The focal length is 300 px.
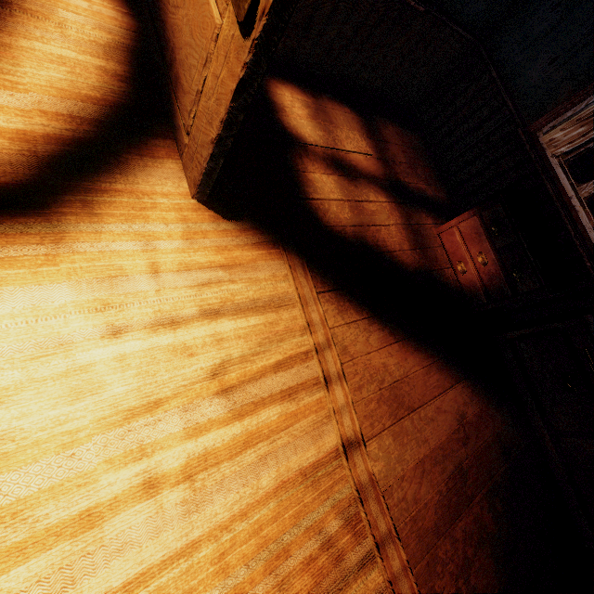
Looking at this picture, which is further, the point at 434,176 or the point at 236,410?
the point at 434,176

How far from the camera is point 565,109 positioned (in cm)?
264

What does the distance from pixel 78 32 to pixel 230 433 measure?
234 centimetres

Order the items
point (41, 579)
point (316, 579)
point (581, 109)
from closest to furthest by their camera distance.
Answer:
point (41, 579), point (316, 579), point (581, 109)

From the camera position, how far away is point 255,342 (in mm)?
1617

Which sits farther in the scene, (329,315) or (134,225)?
(329,315)

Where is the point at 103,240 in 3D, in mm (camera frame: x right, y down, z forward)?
(-903, -262, 1386)

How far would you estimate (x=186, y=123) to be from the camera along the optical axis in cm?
158

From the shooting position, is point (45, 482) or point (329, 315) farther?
point (329, 315)

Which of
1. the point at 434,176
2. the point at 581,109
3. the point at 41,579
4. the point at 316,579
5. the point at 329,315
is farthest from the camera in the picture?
the point at 434,176

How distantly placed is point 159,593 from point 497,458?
2543mm

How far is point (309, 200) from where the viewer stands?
2.26 meters

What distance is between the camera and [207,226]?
1686mm

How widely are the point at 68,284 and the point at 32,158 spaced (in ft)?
2.06

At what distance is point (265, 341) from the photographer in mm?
1650

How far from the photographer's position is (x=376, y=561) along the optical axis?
5.22 feet

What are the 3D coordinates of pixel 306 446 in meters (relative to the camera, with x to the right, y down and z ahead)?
(0.05, 0.80, 1.58)

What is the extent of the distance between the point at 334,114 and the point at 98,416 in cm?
296

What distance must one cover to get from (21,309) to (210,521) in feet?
3.76

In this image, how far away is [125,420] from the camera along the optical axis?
1212 millimetres

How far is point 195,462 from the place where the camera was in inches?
50.9

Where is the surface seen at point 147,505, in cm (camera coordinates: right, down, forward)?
(-59, 82, 116)

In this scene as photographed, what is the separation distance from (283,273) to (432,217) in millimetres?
2119
